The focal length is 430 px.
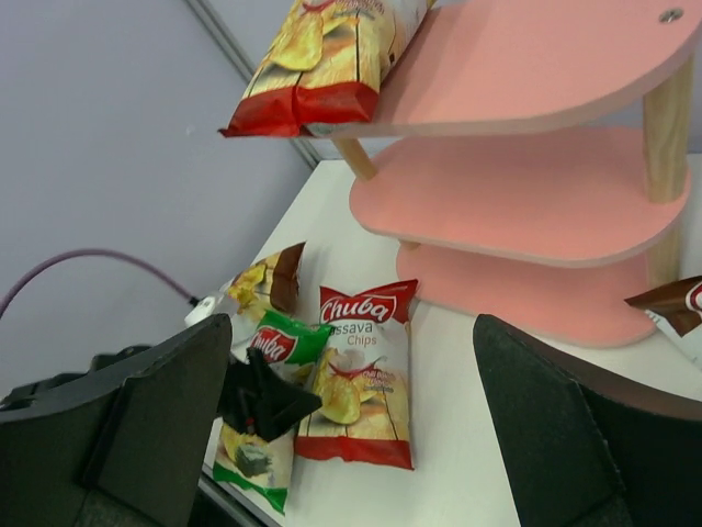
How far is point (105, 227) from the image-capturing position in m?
0.777

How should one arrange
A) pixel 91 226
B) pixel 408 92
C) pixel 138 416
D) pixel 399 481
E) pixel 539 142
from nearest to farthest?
pixel 138 416 → pixel 408 92 → pixel 539 142 → pixel 399 481 → pixel 91 226

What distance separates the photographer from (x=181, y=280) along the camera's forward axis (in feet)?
2.979

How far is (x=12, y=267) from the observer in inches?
26.83

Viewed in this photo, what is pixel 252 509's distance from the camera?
623 millimetres

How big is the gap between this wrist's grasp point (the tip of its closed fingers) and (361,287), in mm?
624

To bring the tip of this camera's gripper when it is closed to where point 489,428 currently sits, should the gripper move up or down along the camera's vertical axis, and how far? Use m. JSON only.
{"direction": "down", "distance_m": 0.179}

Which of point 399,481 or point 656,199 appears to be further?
point 399,481

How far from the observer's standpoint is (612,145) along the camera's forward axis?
0.442 meters

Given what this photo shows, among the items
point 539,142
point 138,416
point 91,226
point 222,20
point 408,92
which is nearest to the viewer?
point 138,416

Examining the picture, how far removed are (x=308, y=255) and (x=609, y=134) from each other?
0.590m

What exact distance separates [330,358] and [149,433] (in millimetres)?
521

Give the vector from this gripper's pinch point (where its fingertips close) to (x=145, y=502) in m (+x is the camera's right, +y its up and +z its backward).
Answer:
(-0.043, -0.030, 0.059)

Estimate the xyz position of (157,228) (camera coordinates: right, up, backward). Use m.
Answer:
(-0.393, 0.078, -0.850)

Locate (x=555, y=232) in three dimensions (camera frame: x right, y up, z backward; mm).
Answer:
(196, 35, -419)

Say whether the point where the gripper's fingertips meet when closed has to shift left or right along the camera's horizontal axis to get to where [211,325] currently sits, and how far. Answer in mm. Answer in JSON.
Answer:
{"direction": "left", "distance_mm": 43}

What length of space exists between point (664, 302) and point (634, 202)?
0.129m

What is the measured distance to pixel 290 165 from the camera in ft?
3.553

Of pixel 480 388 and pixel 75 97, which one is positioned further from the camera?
pixel 75 97

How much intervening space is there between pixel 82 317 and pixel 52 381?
43.1 centimetres

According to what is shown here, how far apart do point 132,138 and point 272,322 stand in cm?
44.1

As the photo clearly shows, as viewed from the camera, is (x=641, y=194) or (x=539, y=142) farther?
(x=539, y=142)

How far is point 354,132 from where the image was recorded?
39.7 centimetres

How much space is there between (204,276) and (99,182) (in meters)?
0.283

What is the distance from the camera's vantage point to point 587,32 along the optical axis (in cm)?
30.9

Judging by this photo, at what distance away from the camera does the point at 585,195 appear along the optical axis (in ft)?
1.393

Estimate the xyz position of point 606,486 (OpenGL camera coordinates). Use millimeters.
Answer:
(43, -37, -73)
